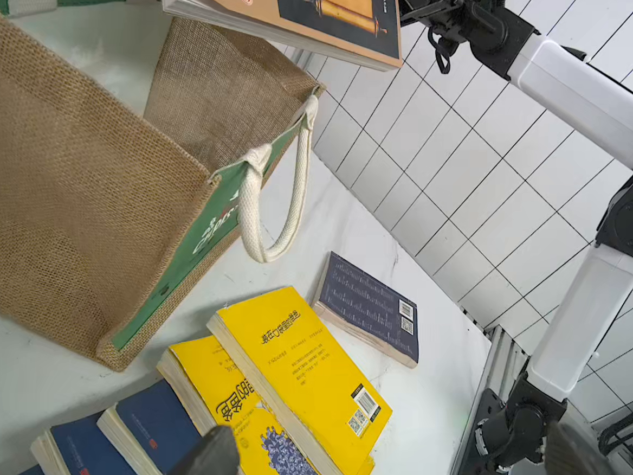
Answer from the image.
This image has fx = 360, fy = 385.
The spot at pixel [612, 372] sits 64.4cm from the camera.
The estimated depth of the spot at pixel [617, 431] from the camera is 63.7cm.
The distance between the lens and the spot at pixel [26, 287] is 34.4cm.
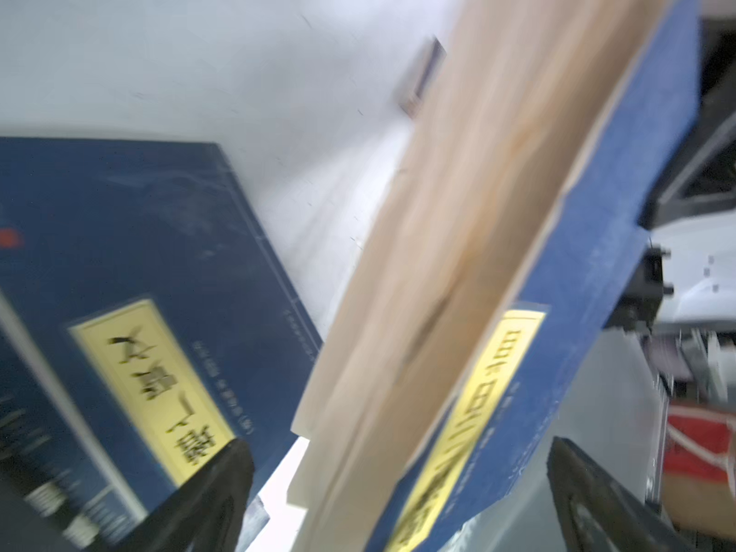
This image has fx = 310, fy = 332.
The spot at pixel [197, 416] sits 16.6cm from the camera.
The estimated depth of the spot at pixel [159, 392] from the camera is 15.9cm.
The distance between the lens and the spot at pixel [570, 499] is 7.7cm.
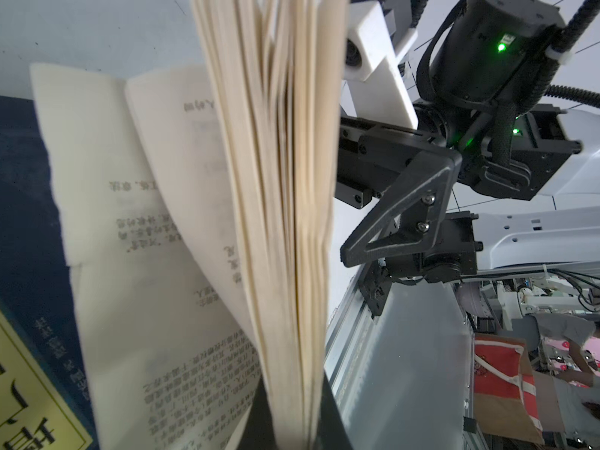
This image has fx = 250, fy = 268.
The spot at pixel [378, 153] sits 19.0cm from the camera.
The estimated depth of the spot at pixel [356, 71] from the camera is 15.7cm.
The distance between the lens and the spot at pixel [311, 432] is 6.3cm.
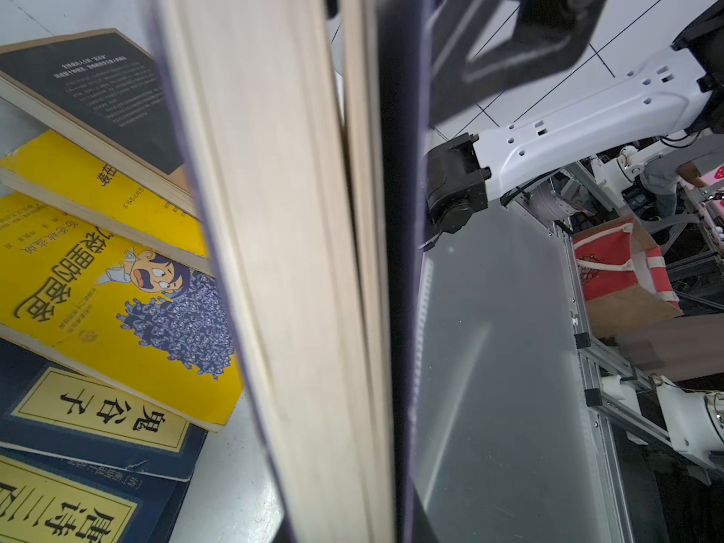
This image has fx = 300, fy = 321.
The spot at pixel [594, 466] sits 54.1cm from the camera.
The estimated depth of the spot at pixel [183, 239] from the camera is 25.1cm.
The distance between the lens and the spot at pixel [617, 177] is 105.5cm.
